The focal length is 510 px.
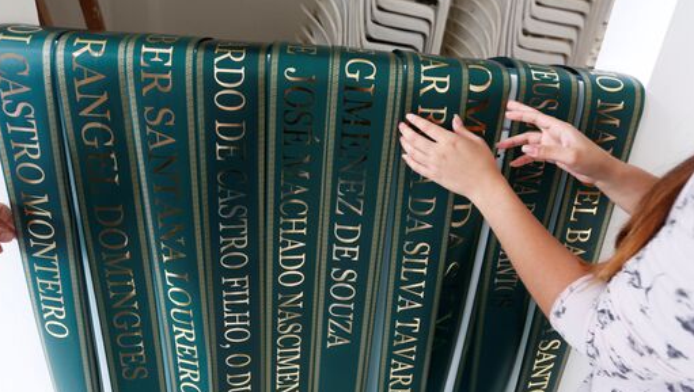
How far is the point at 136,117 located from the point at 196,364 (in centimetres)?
44

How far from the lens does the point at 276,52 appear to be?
2.28 ft

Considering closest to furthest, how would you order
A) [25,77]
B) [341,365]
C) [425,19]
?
[25,77]
[341,365]
[425,19]

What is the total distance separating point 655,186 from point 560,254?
0.14m

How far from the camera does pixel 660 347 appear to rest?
0.51 metres

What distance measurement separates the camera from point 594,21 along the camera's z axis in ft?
5.23

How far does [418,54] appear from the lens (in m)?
0.74

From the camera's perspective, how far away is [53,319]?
0.82 meters

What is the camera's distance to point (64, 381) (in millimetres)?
869

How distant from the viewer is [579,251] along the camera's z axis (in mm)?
892

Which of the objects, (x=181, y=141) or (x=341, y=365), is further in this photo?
(x=341, y=365)

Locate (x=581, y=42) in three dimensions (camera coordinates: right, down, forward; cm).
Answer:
(74, -48, 160)

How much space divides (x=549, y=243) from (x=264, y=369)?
0.55 meters

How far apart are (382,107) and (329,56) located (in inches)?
4.0

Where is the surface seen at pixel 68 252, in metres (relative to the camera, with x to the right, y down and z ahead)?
(-0.43, 0.09, 0.78)

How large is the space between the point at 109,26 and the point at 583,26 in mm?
1507

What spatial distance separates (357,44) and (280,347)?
2.74 ft

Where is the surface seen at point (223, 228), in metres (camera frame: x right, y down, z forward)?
(-0.19, 0.05, 0.79)

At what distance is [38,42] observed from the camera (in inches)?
26.0

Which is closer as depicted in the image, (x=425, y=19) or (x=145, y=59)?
(x=145, y=59)

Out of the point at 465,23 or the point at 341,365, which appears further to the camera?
the point at 465,23

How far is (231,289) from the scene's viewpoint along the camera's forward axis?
0.84 metres

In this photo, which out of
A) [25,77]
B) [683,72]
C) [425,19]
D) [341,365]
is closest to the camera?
[25,77]
